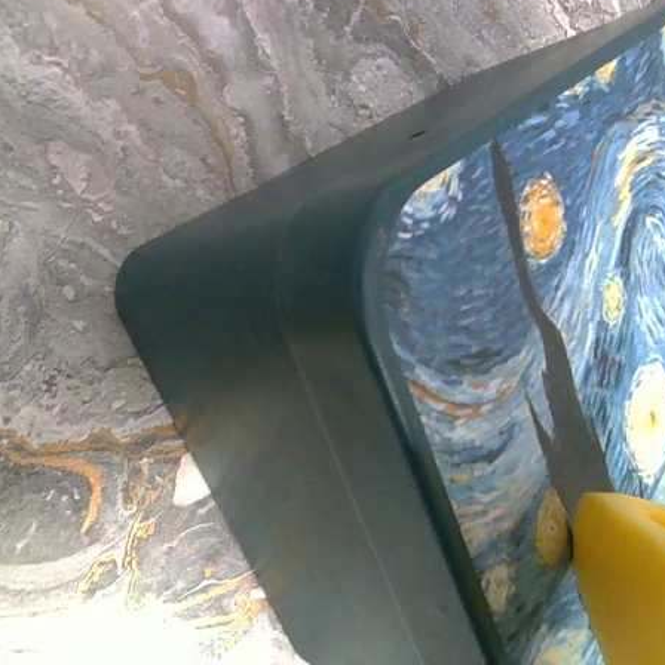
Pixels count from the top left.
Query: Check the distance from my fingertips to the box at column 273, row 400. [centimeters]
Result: about 2.2 centimeters
